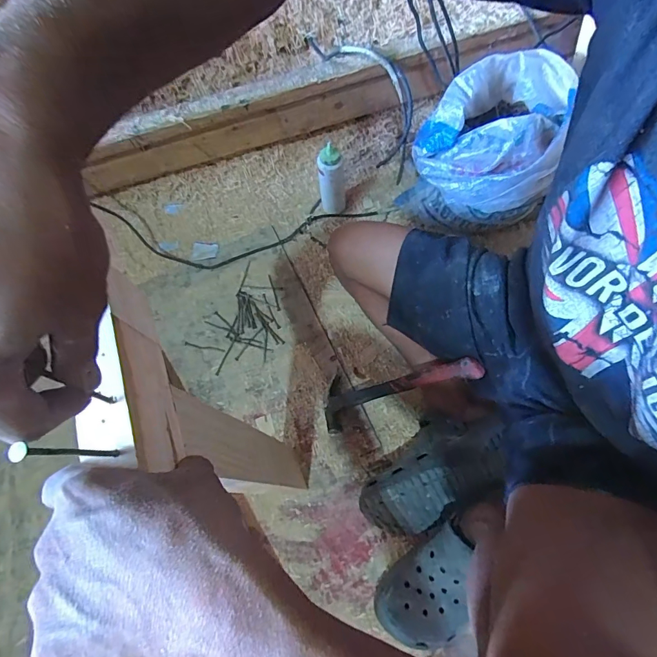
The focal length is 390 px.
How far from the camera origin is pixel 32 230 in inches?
5.56

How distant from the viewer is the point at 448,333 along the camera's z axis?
61.5cm

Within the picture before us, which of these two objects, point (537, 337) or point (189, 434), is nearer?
point (189, 434)

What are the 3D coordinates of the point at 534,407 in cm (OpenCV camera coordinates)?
(25.4, 9.7, 47.6)

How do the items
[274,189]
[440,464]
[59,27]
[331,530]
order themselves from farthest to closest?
[274,189]
[331,530]
[440,464]
[59,27]

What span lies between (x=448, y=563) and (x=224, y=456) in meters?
0.376

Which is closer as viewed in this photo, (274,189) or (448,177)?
(448,177)

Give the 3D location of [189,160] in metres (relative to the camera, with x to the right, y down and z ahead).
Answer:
(-0.307, -0.373, 0.876)

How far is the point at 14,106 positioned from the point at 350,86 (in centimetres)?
80.9

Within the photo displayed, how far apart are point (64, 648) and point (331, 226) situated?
0.829 m

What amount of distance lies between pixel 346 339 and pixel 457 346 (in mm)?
240

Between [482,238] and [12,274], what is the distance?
0.863 meters

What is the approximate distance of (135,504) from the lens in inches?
7.34

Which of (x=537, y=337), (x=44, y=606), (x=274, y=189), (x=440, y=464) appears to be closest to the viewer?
(x=44, y=606)

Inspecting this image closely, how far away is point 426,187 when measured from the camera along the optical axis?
821 millimetres

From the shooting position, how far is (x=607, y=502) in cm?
30.4

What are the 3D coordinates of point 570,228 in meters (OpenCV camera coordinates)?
(0.149, -0.061, 0.237)

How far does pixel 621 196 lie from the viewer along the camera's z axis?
224mm

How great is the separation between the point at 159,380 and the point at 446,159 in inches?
24.91

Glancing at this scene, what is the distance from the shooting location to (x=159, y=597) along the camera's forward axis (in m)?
0.164

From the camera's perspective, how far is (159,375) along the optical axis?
0.310 meters

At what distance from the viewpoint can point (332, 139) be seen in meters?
0.956

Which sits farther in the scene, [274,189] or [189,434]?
[274,189]
